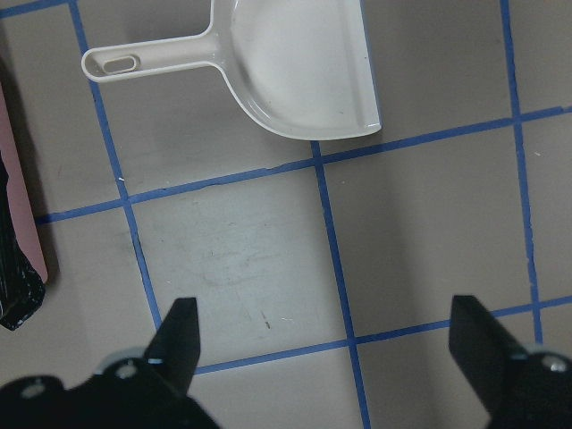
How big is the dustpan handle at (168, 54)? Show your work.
Actual size ~ 14.9 cm
Opposite edges: (82, 67), (218, 47)
Size in pixels = sqrt((218 - 82)**2 + (67 - 47)**2) = 137 px
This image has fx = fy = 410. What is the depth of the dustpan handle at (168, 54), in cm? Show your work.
Depth = focal length * actual size / size in pixels = 410 * 14.9 / 137 = 44.6 cm
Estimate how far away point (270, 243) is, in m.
0.510
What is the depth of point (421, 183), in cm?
50.5
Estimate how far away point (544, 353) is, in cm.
9.9
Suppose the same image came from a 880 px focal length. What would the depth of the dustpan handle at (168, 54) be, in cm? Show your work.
Depth = focal length * actual size / size in pixels = 880 * 14.9 / 137 = 95.7 cm
